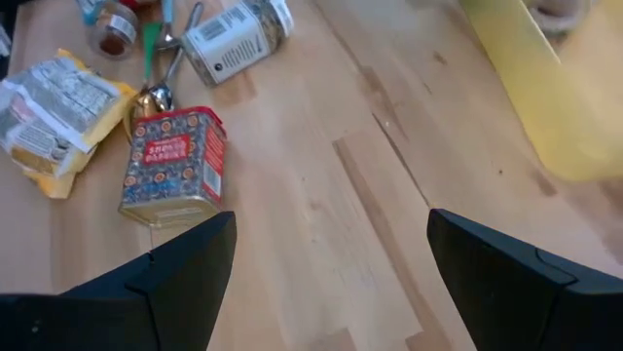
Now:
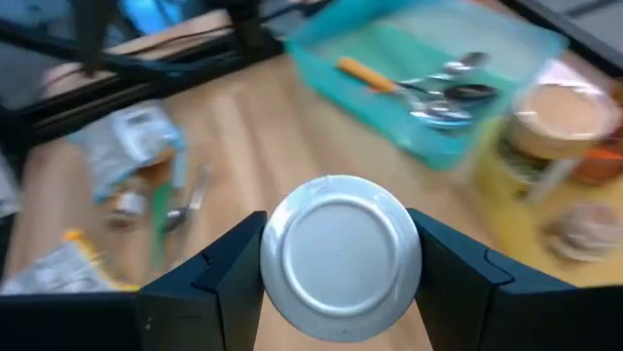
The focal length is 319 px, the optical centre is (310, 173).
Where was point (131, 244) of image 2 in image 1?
[124, 69]
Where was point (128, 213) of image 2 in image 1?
[120, 32]
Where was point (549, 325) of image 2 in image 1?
on the gripper
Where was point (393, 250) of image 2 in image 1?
moved
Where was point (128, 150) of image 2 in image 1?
out of view
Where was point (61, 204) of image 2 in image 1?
[53, 45]
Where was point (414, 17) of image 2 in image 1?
out of view
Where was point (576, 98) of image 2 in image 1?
out of view
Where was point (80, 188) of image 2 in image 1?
[70, 32]
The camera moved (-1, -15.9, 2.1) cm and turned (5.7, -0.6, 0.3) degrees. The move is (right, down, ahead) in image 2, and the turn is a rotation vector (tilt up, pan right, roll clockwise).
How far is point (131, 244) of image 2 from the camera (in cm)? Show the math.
Same point in image 1: (124, 69)
Lens distortion: small
Without the rotation = (124, 69) rotated by (-5.7, 0.6, -0.3) degrees = (133, 105)
Parallax in y = 105 - 244 = -139 px
Pixels from centre = 105 - 173 = -68 px
Depth = (focal length · move down - pixels from centre · move ahead) / parallax = (319 · (-15.9) - (-68) · 2.1) / (-139) = (-5072.1 - (-142.8)) / (-139) = -4929.3 / (-139) = 35.5 cm
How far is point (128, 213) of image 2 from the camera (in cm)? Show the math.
Same point in image 1: (120, 32)
Lens distortion: small
Without the rotation = (120, 32) rotated by (-5.7, 0.6, -0.3) degrees = (131, 70)
Parallax in y = 70 - 213 = -143 px
Pixels from centre = 70 - 173 = -103 px
Depth = (focal length · move down - pixels from centre · move ahead) / parallax = (319 · (-15.9) - (-103) · 2.1) / (-143) = (-5072.1 - (-216.3)) / (-143) = -4855.8 / (-143) = 34.0 cm
